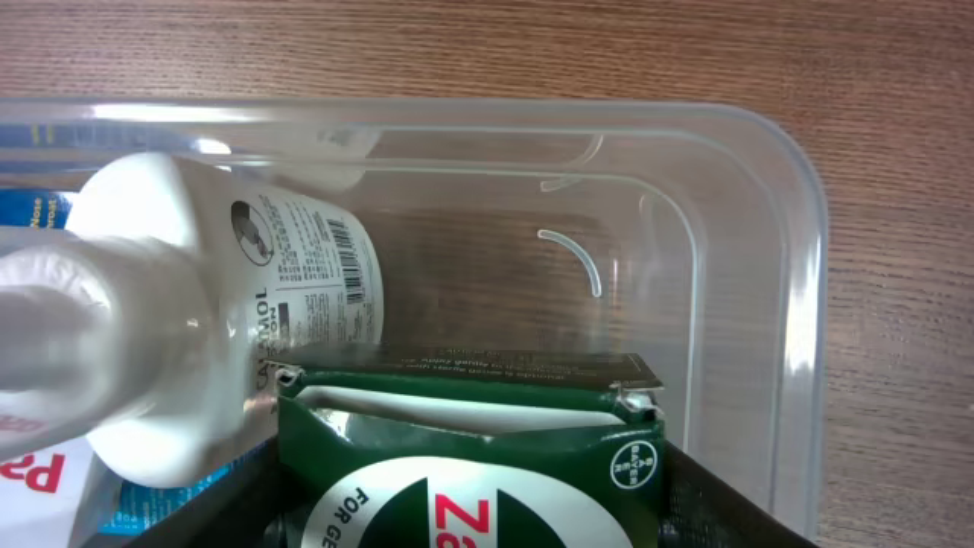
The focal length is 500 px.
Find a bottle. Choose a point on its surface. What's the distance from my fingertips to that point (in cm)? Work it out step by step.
Where the fingertips would meet: at (481, 453), depth: about 9.5 cm
Bottle: at (215, 271), depth: about 8.9 cm
Forward = object depth - fingertip depth = 8.9 - 9.5 = -0.6 cm
Right of the fingertips: about -4.8 cm
Down from the fingertips: about -3.5 cm
Distance = sqrt(forward^2 + right^2 + down^2) = sqrt((-0.6)^2 + (-4.8)^2 + (-3.5)^2) = 6.0 cm
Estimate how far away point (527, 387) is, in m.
0.07
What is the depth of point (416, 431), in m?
0.07
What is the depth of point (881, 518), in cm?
17.4
